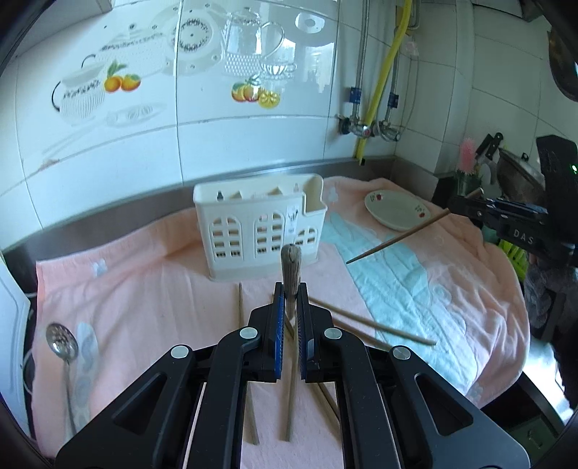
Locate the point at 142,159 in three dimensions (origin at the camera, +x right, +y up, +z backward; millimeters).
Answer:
(-253, 126, -302)

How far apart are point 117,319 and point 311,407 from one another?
295mm

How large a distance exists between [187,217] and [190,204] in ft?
0.081

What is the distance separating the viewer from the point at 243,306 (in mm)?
305

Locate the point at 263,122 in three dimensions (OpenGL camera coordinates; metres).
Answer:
(-0.054, 0.216, -0.392)

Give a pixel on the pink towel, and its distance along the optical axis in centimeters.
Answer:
(145,289), 29.9 centimeters

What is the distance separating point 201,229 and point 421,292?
0.379 meters

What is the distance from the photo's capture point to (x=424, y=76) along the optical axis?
0.461m

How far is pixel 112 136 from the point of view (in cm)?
24.7

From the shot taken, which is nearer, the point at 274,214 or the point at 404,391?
the point at 404,391

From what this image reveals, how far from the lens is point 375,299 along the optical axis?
332 millimetres

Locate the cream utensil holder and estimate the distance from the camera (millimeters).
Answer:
(258,224), 300 millimeters

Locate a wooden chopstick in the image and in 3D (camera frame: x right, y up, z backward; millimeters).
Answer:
(291, 265), at (0, -16, -108)

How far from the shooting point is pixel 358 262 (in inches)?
15.88

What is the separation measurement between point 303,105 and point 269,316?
1.460 ft

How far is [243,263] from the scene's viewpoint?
1.093 ft

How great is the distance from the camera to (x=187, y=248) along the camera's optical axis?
0.387 metres

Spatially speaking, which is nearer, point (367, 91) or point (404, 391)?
point (404, 391)

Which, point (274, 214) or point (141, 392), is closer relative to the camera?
point (141, 392)

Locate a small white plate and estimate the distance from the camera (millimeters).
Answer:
(397, 209), 558 millimeters

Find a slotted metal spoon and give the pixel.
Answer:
(63, 343)

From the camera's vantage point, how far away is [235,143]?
38.7 centimetres
